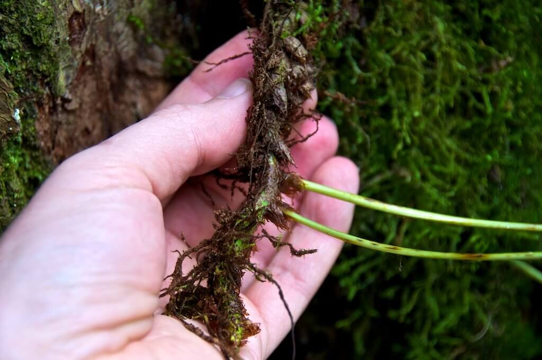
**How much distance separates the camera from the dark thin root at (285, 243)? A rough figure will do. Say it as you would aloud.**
Twenty centimetres.

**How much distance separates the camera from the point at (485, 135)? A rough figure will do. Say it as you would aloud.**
Twenty-five centimetres.

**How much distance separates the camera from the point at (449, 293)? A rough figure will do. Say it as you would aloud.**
Twenty-six centimetres.

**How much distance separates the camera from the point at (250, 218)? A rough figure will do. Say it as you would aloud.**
Twenty centimetres.

